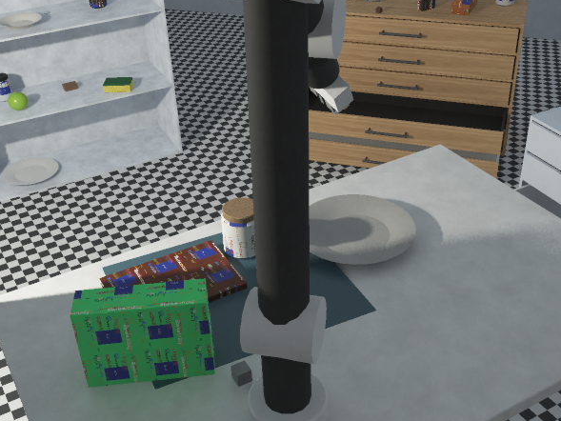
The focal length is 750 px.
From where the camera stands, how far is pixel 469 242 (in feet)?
5.152

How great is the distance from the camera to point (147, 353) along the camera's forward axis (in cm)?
124.0

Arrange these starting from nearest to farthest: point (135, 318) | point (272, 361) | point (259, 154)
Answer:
point (259, 154) < point (272, 361) < point (135, 318)

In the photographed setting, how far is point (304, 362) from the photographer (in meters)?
1.117

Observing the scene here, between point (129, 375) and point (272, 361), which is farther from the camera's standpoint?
point (129, 375)

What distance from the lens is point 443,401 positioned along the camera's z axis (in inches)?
47.86

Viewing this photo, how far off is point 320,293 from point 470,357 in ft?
1.015

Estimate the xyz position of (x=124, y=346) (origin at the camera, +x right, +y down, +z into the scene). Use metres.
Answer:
(-0.255, 0.222, 1.225)

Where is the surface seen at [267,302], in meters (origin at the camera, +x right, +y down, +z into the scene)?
(-0.019, 0.129, 1.050)

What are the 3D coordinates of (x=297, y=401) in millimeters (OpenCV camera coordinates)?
(26, 294, 1152)

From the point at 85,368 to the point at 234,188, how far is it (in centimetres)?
175.2

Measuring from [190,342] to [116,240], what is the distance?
1521mm

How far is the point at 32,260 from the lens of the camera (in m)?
2.608

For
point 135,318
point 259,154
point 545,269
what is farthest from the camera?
point 545,269

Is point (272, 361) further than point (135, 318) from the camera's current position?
No

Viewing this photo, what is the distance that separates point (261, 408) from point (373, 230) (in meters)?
0.563

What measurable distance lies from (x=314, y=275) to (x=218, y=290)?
0.196 metres

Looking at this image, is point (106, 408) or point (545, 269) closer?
point (106, 408)

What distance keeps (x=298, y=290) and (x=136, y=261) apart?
61.3cm

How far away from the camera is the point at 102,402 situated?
1242mm

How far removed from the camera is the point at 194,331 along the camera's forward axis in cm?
122.4

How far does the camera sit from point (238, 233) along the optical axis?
1.508 meters

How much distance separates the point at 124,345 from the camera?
4.017 feet
